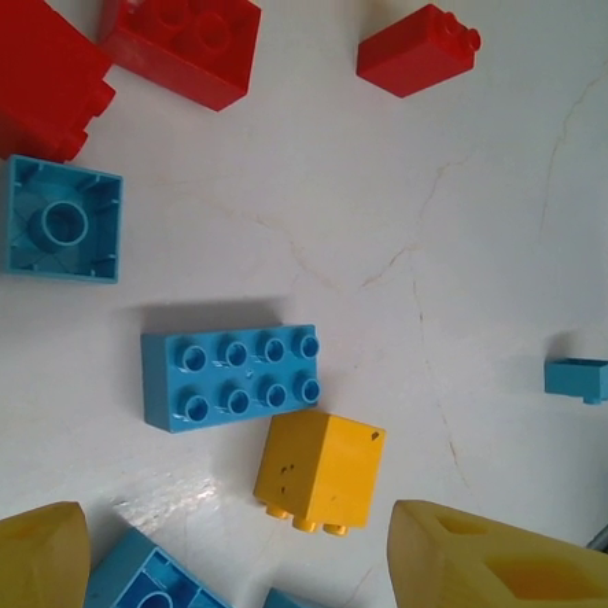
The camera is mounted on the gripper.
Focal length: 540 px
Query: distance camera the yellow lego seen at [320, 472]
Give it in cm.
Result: About 19.1 cm from the camera.
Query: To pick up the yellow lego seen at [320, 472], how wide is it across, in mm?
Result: Around 44 mm across.
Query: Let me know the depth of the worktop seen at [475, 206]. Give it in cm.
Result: About 29.3 cm from the camera.
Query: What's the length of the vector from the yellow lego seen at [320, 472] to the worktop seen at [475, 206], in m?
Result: Around 0.186 m, point to point.
